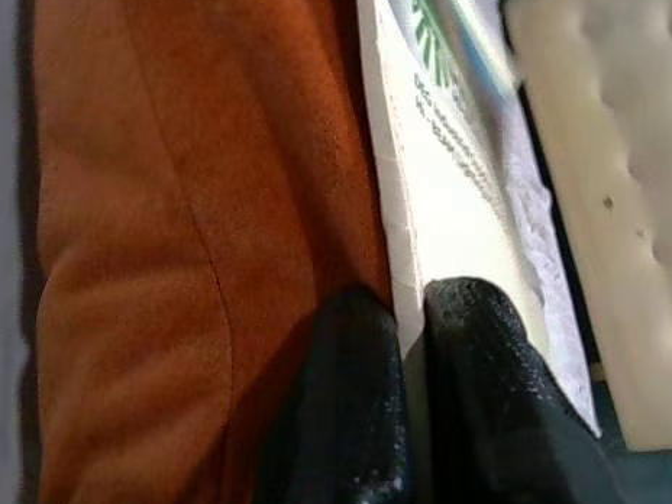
Question: Estimate the distance that separates the spot at column 501, row 368 and the spot at column 52, row 399.
(A) 9 centimetres
(B) 5 centimetres
Answer: A

Question: Does the spot at column 48, row 359 sit beyond the 20 centimetres mark from the camera?
(A) Yes
(B) No
Answer: B

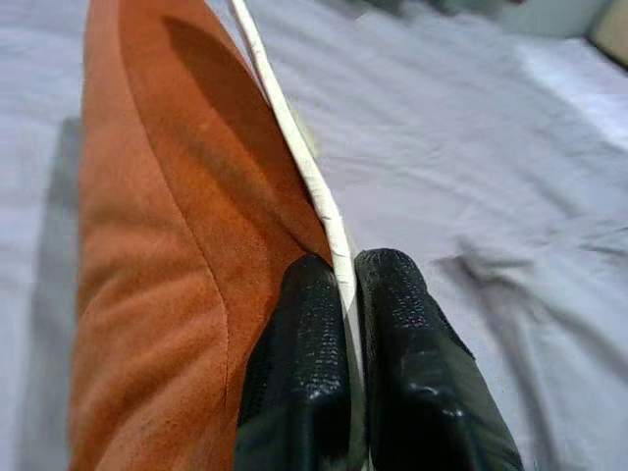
Question: Estimate the distance that separates the spot at column 269, row 274 and the spot at column 598, row 224.
(A) 53 centimetres
(B) 117 centimetres
(C) 11 centimetres
(D) 24 centimetres
Answer: A

Question: Does the spot at column 240, row 301 sit beyond the 20 centimetres mark from the camera?
(A) Yes
(B) No
Answer: B

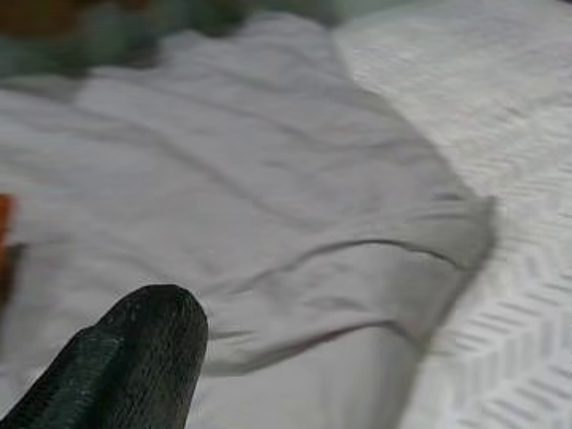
Question: Estimate the distance that separates the spot at column 564, row 156 and the spot at column 126, row 385.
(A) 68 centimetres
(B) 106 centimetres
Answer: A

Question: Does the spot at column 323, row 88 sit beyond the 68 centimetres mark from the camera?
(A) Yes
(B) No
Answer: A

